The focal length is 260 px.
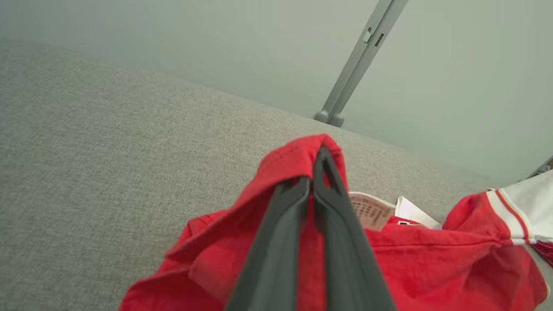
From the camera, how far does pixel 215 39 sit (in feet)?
1.77

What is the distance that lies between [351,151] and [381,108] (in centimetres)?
43.7

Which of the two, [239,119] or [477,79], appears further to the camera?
[477,79]

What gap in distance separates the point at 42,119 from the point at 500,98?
0.99 m

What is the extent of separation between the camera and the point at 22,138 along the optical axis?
199mm

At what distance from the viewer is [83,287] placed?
14.9 centimetres

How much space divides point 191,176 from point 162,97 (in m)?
0.12

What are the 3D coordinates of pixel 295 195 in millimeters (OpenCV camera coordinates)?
(6, 13, 84)

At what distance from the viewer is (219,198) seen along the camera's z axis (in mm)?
219

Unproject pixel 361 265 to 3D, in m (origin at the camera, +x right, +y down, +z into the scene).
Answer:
(0.020, 0.026, 0.061)

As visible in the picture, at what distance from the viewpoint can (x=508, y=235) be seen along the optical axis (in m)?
0.19

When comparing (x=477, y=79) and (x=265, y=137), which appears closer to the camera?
(x=265, y=137)

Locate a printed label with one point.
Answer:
[370, 209]

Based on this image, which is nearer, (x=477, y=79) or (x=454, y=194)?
(x=454, y=194)

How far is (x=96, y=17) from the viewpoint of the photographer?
0.47 meters

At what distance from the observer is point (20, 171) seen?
181mm

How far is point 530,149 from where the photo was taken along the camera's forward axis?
818 mm

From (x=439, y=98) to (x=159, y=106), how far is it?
2.408ft
